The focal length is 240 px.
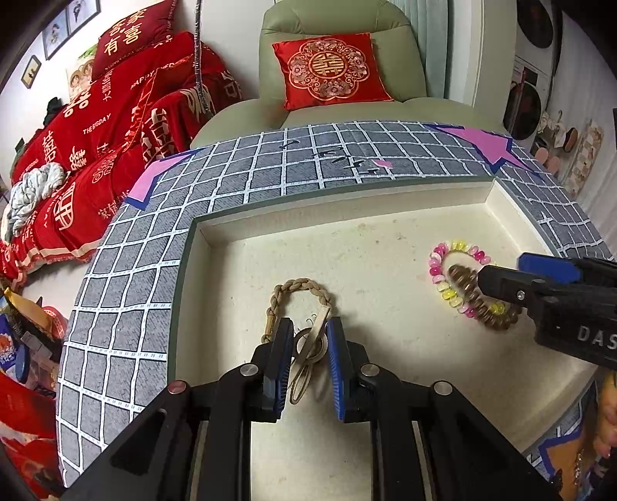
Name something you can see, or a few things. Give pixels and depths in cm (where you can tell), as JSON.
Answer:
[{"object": "grey grid-patterned cloth", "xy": [127, 278], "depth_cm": 18.5}, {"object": "red cushion", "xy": [328, 69], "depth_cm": 66.7}, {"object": "brown coil", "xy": [467, 285], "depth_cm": 13.8}, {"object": "green armchair", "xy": [339, 23]}, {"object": "cream tray", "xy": [347, 215], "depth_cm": 19.2}, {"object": "tan braided bracelet", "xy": [301, 287]}]

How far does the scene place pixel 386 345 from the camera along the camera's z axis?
5.17 inches

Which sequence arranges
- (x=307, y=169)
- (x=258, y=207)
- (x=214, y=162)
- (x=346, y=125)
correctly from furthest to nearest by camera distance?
1. (x=346, y=125)
2. (x=214, y=162)
3. (x=307, y=169)
4. (x=258, y=207)

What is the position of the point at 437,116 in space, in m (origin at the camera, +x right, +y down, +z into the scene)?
(0.414, -0.486, 0.592)

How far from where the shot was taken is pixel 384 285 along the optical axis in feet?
0.512

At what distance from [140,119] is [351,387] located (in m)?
1.062

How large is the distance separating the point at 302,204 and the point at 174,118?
71.6 centimetres

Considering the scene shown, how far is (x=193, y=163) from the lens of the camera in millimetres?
311

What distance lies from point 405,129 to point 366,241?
26.5cm

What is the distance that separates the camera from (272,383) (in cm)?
6.8

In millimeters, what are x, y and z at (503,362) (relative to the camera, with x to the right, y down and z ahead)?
(128, 66, 110)

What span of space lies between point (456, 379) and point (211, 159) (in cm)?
38.3

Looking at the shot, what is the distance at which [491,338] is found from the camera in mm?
121

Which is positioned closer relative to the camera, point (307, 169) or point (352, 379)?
point (352, 379)

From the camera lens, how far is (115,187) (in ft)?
2.258

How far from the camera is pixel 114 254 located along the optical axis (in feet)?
0.681

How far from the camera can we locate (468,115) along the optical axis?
0.538 meters

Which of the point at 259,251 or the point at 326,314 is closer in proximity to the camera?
the point at 326,314
